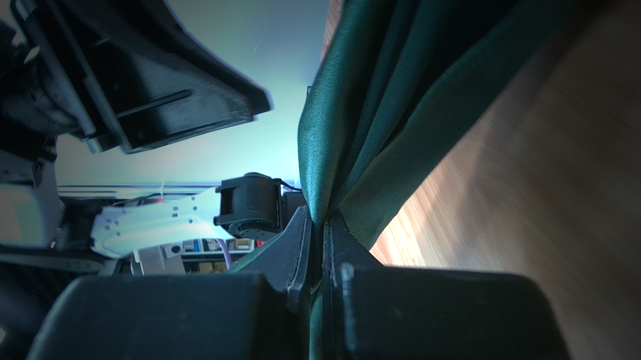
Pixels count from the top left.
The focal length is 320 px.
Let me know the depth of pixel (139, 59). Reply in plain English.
Its depth is about 17.8 cm.
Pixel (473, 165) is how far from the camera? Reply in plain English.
The depth is 17.8 cm.
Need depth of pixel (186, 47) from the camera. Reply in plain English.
I'd say 19.3 cm.
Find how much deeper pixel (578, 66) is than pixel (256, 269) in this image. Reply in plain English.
Approximately 4.1 cm.
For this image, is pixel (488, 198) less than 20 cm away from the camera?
yes
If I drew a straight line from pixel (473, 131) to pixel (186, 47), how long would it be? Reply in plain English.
Straight line: 17.4 cm.
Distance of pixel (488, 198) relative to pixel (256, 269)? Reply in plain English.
Somewhere around 13.6 cm.
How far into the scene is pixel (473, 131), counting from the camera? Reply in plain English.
Depth: 17.8 cm.
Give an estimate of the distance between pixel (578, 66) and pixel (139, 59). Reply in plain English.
20.7 cm or so.
